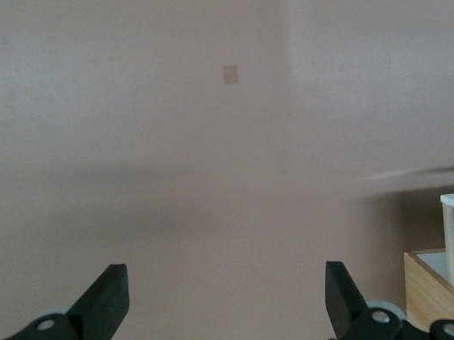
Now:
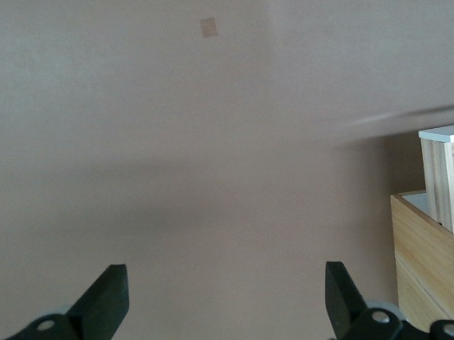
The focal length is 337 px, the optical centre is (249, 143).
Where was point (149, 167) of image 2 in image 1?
[159, 210]
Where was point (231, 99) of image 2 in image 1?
[249, 146]
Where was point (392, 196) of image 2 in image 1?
[406, 254]
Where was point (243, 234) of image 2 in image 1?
[252, 284]
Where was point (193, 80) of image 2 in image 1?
[211, 125]
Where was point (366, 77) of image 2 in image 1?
[385, 132]
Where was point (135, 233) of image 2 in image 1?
[139, 277]
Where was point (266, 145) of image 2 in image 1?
[281, 195]
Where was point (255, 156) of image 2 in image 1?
[269, 205]
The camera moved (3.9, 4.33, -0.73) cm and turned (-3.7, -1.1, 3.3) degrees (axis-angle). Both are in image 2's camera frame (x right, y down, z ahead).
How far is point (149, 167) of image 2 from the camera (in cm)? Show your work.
Same point in image 1: (159, 210)
Lens distortion: small
With the camera's turn undone = (159, 210) rotated by (3.7, 1.1, -3.3) degrees = (170, 192)
Parallax in y = 192 - 167 = 25 px
Pixels from centre = 192 - 143 = 49 px
Depth = (focal length * move down - pixels from centre * move ahead) / parallax = (337 * 4.33 - 49 * (-0.73)) / 25 = (1459.21 - (-35.77)) / 25 = 1494.98 / 25 = 59.8 cm
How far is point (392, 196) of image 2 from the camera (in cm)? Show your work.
Same point in image 1: (406, 254)
Lens distortion: small
With the camera's turn undone = (406, 254) rotated by (3.7, 1.1, -3.3) degrees = (416, 222)
Parallax in y = 222 - 196 = 26 px
Pixels from centre = 222 - 143 = 79 px
Depth = (focal length * move down - pixels from centre * move ahead) / parallax = (337 * 4.33 - 79 * (-0.73)) / 26 = (1459.21 - (-57.67)) / 26 = 1516.88 / 26 = 58.3 cm
